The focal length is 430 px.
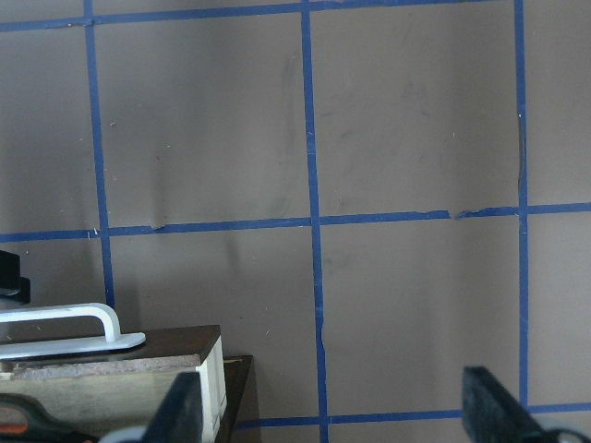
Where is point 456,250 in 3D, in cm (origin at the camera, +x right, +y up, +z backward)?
(18.5, -3.2, -49.7)

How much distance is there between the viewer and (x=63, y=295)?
50.4cm

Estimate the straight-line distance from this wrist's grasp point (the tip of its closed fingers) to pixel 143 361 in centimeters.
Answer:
26.5

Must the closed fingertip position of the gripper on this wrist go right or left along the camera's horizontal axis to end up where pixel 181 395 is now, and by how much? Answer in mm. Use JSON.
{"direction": "left", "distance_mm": 47}

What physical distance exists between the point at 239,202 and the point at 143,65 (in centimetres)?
18.7

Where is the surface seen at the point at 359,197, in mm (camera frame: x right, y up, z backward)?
(72, 29, -494)

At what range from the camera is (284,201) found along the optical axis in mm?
494

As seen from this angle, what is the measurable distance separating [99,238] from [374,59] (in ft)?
1.234

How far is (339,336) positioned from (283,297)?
0.263 feet

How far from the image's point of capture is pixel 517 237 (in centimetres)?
49.6

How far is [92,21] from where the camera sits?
0.479 metres

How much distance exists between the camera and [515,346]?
50.6cm

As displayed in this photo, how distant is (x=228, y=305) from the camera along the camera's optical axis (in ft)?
1.654

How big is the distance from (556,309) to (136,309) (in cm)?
49.4

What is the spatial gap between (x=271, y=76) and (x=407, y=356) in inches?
14.25

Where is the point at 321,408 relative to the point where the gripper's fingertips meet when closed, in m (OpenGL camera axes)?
(0.018, -0.164, -0.353)

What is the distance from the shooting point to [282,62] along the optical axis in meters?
0.482

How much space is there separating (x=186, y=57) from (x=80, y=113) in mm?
136

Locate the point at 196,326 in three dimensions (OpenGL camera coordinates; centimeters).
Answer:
(-11.9, -12.2, -50.8)

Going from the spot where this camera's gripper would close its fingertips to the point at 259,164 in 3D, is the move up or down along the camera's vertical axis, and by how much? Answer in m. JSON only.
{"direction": "up", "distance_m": 0.125}

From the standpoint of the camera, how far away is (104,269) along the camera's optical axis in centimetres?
50.1

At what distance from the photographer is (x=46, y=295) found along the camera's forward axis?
504 millimetres
